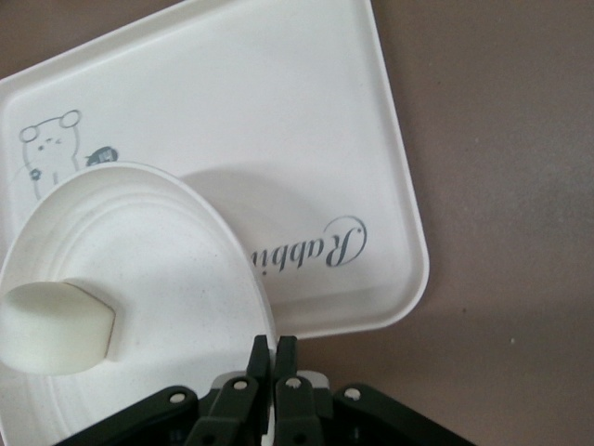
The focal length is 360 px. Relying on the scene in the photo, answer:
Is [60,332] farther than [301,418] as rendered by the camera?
Yes

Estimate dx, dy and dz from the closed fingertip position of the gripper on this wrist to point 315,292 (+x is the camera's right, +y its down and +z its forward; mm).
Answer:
(20, -20, 45)

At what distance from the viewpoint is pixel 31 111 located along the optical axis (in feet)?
0.913

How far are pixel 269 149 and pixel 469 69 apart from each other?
0.121 metres

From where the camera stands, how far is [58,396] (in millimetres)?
207

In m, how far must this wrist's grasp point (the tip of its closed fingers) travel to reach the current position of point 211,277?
0.050

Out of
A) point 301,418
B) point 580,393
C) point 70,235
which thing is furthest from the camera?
point 70,235

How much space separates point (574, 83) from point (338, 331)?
177mm

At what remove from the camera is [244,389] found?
0.376ft

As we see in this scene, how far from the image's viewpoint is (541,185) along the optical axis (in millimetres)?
183

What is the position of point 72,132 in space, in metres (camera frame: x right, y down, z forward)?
(-0.169, -0.069, 0.265)

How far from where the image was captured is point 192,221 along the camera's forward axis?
0.182 meters

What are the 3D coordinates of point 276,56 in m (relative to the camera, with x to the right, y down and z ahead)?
(-0.014, -0.105, 0.223)

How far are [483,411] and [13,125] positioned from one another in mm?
380

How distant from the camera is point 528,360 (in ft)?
0.593

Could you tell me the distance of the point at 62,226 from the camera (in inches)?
7.79

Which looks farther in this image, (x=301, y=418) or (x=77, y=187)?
(x=77, y=187)

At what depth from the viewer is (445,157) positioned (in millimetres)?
197

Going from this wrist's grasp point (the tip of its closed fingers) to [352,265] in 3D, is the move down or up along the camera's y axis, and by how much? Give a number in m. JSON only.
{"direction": "up", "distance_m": 0.037}

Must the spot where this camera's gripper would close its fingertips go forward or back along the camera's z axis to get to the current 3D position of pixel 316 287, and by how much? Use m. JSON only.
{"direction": "forward", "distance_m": 0.045}

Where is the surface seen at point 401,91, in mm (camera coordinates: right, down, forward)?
(58, -76, 205)

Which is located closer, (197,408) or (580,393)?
(197,408)

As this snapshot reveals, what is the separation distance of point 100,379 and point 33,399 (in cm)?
4.3

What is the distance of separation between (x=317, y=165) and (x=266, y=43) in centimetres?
8.6

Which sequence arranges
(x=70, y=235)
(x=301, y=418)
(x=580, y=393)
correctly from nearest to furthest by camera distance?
(x=301, y=418) < (x=580, y=393) < (x=70, y=235)

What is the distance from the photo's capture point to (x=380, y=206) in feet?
0.663

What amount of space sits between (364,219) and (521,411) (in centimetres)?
12.6
